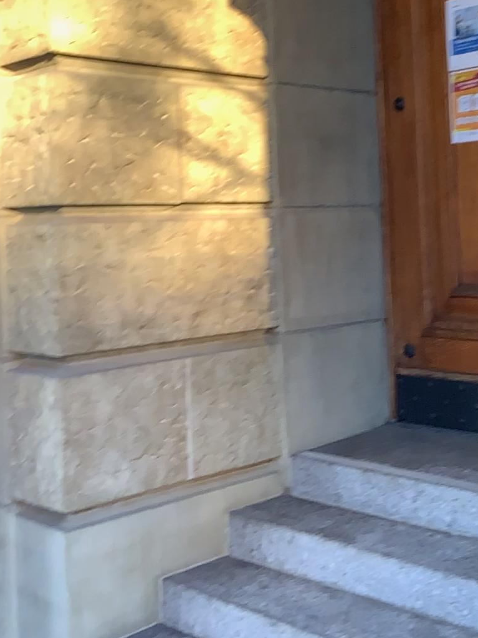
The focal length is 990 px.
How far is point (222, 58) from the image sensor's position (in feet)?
12.5

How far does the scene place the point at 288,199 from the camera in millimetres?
4017

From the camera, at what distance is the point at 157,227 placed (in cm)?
363

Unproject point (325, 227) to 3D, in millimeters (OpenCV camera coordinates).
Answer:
(365, -384, 4164)

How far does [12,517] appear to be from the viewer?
3.67 meters

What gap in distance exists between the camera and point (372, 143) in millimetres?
4341

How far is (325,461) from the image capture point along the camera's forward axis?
3970mm

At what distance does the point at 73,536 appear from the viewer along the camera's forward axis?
3.44 metres

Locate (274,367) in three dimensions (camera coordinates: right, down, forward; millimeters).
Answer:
(143, 192, 4025)

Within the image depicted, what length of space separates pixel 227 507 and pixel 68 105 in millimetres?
1627

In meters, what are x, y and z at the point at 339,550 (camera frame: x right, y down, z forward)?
(0.34, 0.77, 3.45)

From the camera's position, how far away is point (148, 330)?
3646 mm

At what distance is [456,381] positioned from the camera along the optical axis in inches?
164
